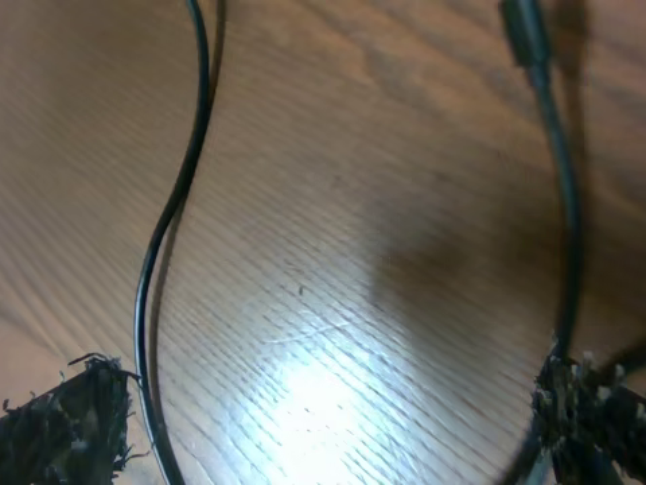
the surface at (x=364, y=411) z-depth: 15.7 cm
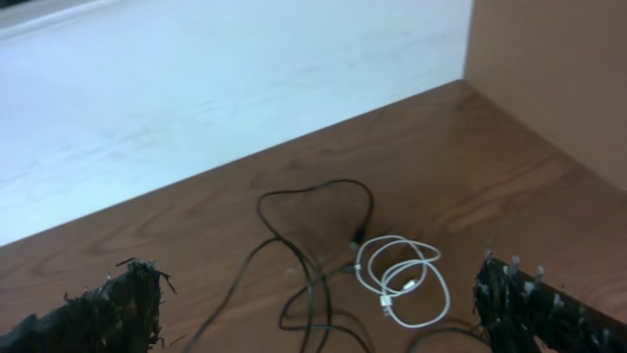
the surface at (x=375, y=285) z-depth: 47.2 cm
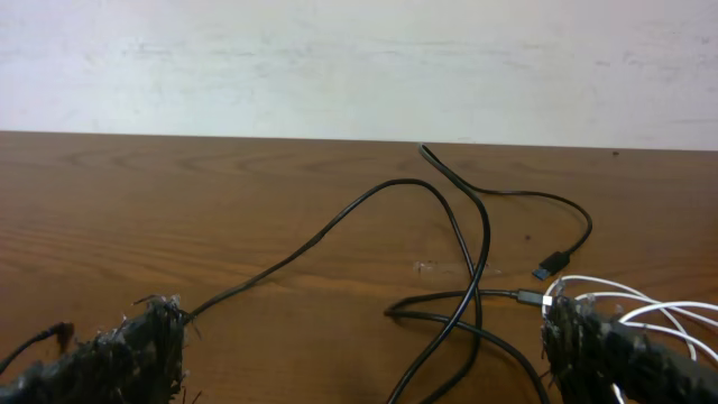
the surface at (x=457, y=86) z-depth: 55.6 cm
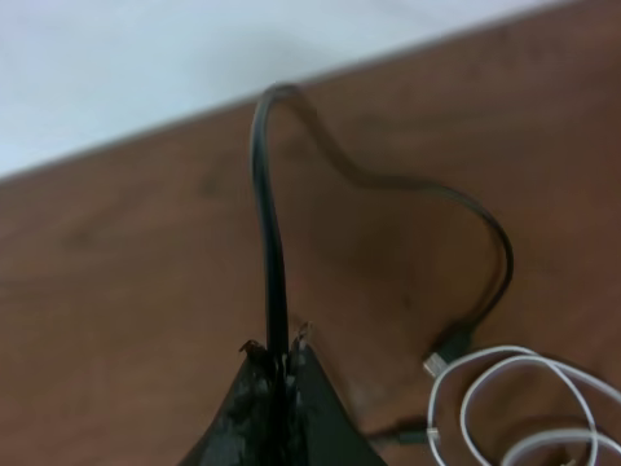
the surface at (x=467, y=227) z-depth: 36.1 cm
